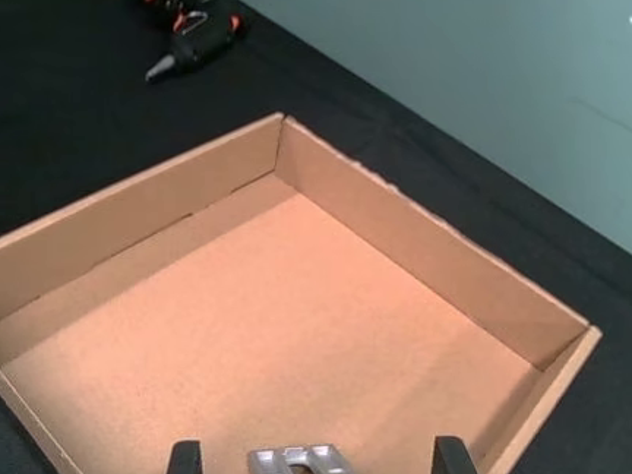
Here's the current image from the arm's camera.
distance camera pixel column 117, row 293
26.7 centimetres
Please tell me the depth of pixel column 107, row 91 as seen from the camera.
38.5 centimetres
Say the depth of pixel column 284, row 170.
34.8 centimetres
